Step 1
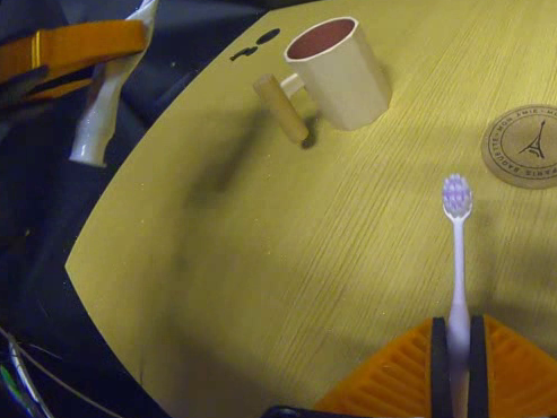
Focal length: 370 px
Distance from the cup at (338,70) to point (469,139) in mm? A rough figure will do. Roughly 135 millimetres in a straight line.
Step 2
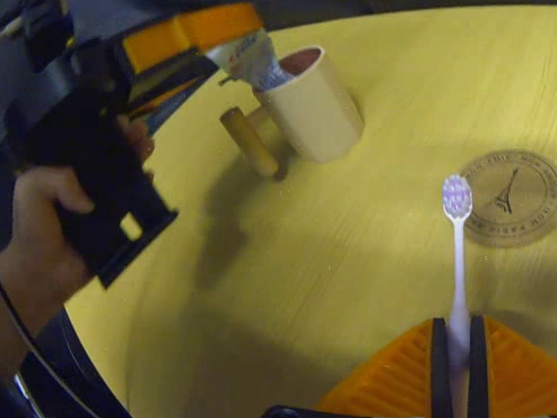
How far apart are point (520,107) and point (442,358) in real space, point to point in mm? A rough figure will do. 270 millimetres or so.
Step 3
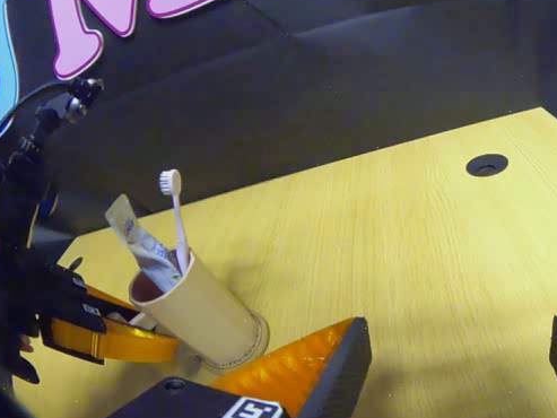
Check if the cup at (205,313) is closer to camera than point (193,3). Yes
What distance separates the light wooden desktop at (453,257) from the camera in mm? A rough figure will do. I'd estimate 303 millimetres.
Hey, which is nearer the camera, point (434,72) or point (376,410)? Point (376,410) is nearer.
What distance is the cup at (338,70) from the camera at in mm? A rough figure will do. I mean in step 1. Looks like 297 millimetres.
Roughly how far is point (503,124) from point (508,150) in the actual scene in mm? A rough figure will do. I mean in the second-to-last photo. About 38 millimetres.
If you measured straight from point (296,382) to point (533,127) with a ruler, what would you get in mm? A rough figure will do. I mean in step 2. Roughly 300 millimetres.
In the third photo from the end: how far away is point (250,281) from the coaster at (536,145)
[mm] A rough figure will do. I'd say 277 millimetres.
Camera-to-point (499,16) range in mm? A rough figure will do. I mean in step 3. The camera is 364 millimetres from point (499,16).
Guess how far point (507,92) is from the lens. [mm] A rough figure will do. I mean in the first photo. Point (507,92) sits about 266 millimetres away.
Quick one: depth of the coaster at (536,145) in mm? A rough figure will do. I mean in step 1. Approximately 222 millimetres.
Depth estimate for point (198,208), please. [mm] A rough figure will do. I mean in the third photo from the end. The camera is 437 millimetres from point (198,208).
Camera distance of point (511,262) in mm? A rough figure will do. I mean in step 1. Somewhere near 197 millimetres.
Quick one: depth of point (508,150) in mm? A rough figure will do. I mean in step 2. It's 237 millimetres away.
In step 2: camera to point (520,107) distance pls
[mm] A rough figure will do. That's 255 millimetres.
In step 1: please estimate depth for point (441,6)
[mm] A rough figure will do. Maybe 409 millimetres.
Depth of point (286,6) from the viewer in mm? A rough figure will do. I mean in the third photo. Approximately 415 millimetres.
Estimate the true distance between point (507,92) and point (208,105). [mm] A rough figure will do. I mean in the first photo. Estimated: 471 millimetres.
